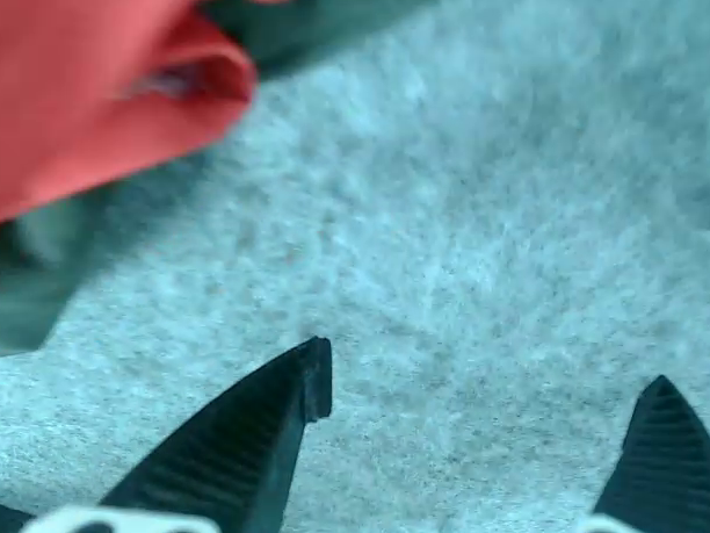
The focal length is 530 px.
I need to know which is nearer the camera, the spot at 627,164 or the spot at 93,341. The spot at 627,164.
How far back from the lens is the spot at 89,369? In inches, please. A rough figure will do. The depth is 8 inches.
Tell me how far into the scene the spot at 342,259 sits, measured from the camera. In inches, please. A rough figure will do. I'd say 6 inches.
Is it more than 3 inches from the camera to the spot at 299,125? (Y/N) Y.
Can you measure the spot at 627,164 to the spot at 299,125? In inches, please. A rough figure will do. Straight line: 3 inches.
Let me know the depth of the spot at 124,199. In inches, please. A rough figure will do. That's 6 inches.
What's the as-the-crow-flies distance from the spot at 124,199 to the spot at 93,341? In inches, please. A rough figure will do. Approximately 3 inches.
Tell me the distance from the viewpoint to the spot at 405,519. In inches, please. A rough figure will do. The camera is 10 inches from the spot at 405,519.
